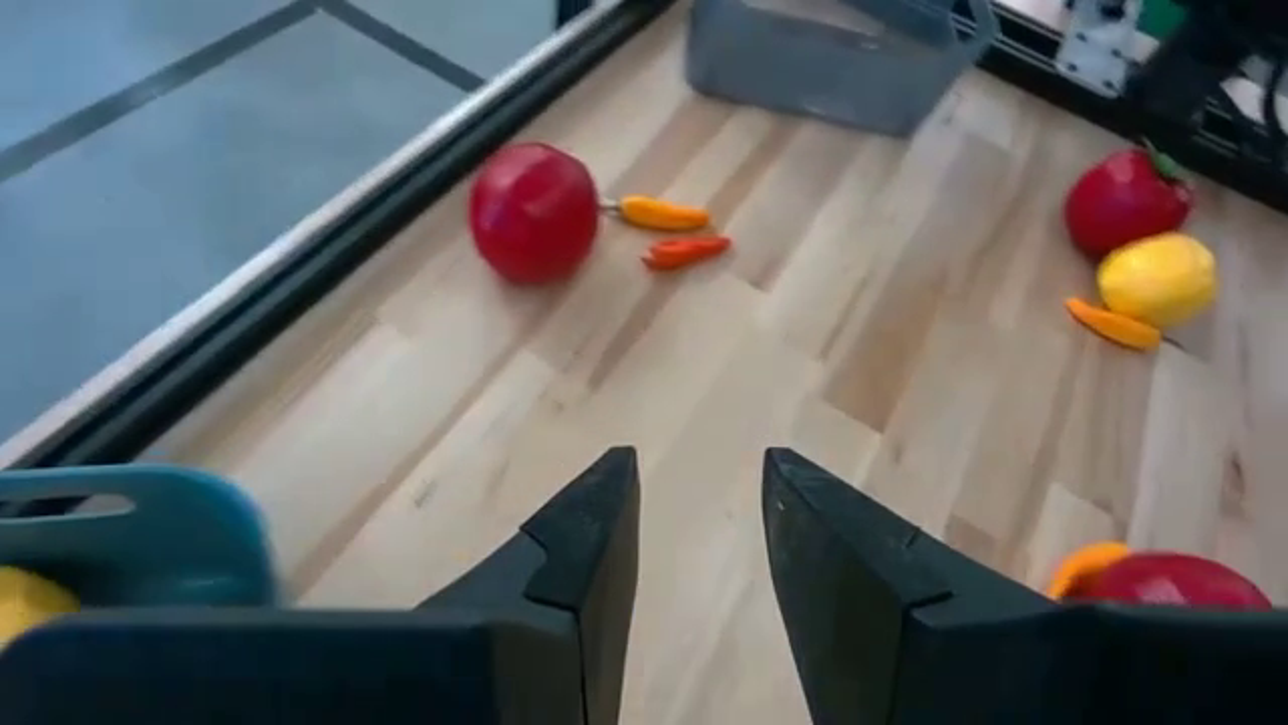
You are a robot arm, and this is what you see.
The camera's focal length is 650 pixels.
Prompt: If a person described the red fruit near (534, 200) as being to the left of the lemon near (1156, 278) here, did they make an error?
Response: No

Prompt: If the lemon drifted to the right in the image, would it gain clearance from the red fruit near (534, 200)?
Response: Yes

